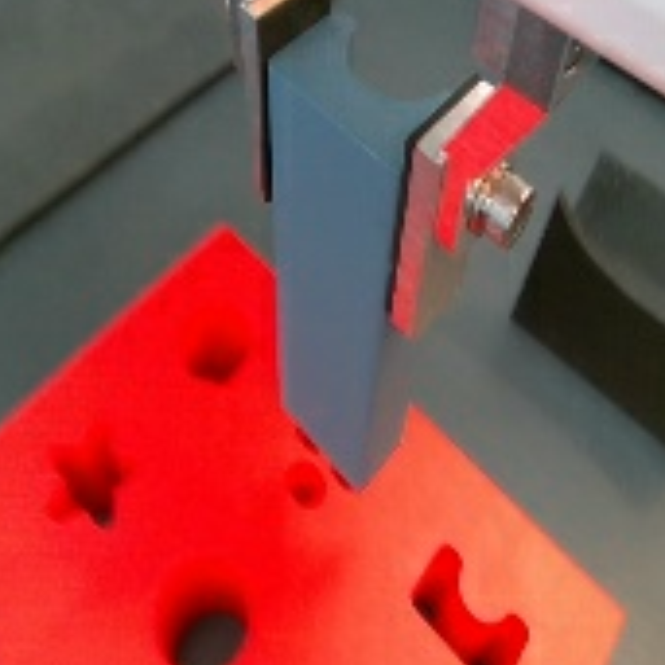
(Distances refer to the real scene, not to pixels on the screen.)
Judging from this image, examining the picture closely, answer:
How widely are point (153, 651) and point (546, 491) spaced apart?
8.02 inches

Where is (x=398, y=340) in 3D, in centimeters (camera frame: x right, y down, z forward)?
(1.6, 0.1, 15.1)

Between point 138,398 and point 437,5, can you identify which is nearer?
point 138,398

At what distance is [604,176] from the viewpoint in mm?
392

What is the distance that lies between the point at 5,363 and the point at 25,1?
165mm

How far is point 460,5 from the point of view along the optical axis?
52.6 cm

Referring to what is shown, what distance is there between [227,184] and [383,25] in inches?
7.46

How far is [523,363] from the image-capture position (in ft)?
1.162

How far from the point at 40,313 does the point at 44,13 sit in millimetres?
140

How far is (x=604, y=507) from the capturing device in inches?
12.43

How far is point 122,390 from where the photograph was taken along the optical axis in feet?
0.861

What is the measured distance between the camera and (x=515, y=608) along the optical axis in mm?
234

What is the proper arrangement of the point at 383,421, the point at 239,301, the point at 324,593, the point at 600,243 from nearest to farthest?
the point at 383,421 < the point at 324,593 < the point at 239,301 < the point at 600,243

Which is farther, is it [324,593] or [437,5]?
[437,5]

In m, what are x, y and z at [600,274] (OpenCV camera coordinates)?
(0.136, -0.022, 0.314)

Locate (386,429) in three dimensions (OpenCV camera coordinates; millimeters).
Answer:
(16, 21, 177)

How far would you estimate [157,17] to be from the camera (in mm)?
411

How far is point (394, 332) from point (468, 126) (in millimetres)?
50

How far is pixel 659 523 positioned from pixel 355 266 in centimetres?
25.7

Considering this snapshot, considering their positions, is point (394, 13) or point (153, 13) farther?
point (394, 13)

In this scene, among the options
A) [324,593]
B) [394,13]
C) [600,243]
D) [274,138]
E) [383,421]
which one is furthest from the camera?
[394,13]

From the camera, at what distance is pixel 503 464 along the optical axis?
32.2cm

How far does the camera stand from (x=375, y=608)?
0.753ft
